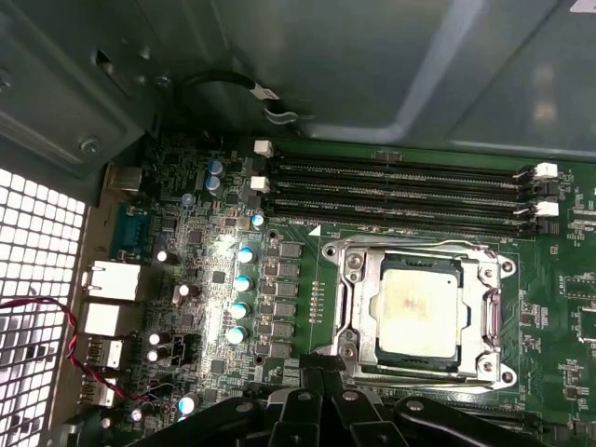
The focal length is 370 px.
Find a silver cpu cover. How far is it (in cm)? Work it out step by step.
Location: (419, 302)
Edge pixels: (336, 310), (500, 318)
Span in pixels = sqrt((500 - 336)^2 + (318 - 310)^2) = 164 px
Physical span: about 8.3 cm
Distance = focal length * physical span / span in pixels = 370 * 8.3 / 164 = 18.7 cm
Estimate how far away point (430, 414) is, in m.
0.10
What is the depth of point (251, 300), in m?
0.20
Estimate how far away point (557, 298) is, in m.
0.19
